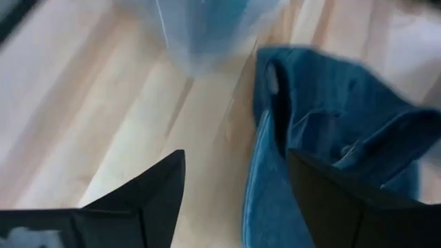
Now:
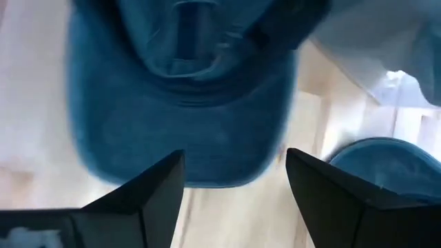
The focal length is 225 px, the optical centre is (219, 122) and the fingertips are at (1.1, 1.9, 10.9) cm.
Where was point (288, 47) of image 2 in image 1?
[412, 157]
